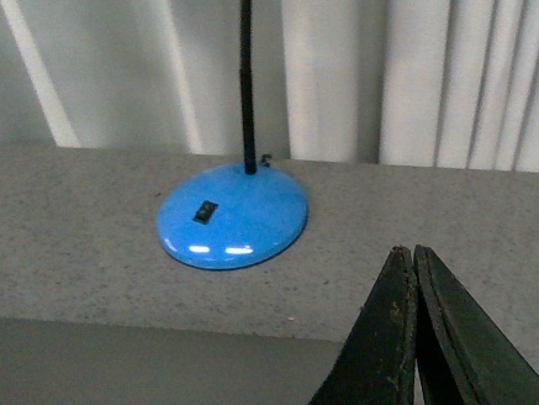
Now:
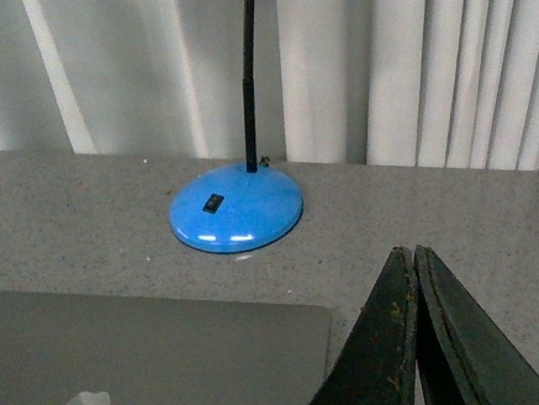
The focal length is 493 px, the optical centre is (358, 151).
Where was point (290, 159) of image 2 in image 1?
[294, 157]
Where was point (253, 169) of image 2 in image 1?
[252, 170]
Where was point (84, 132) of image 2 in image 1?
[66, 123]
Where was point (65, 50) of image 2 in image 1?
[40, 32]
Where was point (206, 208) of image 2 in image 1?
[197, 217]
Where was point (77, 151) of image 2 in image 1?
[59, 144]
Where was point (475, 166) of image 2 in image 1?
[501, 167]
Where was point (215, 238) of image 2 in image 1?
[208, 251]
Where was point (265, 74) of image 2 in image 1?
[267, 62]
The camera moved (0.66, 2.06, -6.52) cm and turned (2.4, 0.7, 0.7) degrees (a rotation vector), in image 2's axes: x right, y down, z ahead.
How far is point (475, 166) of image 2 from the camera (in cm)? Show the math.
Match in image 1: (501, 167)
Lens distortion: small
Without the rotation = (501, 167) rotated by (-2.4, -0.7, -0.7) degrees = (495, 186)
Disparity in x = 495 - 475 = 20 px
Pixels from centre = 495 - 358 = 137 px
Depth = (focal length * move right - pixels from centre * move ahead) / disparity = (493 * 0.66 - 137 * (-6.52)) / 20 = (325.38 - (-893.24)) / 20 = 1218.62 / 20 = 60.9 cm
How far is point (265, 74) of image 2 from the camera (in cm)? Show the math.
Match in image 1: (267, 62)
Lens distortion: small
Without the rotation = (267, 62) rotated by (-2.4, -0.7, -0.7) degrees = (260, 84)
Disparity in y = 84 - 74 = 10 px
Pixels from centre = 84 - 151 = -67 px
Depth = (focal length * move down - pixels from centre * move ahead) / disparity = (493 * 2.06 - (-67) * (-6.52)) / 10 = (1015.58 - 436.84) / 10 = 578.74 / 10 = 57.9 cm
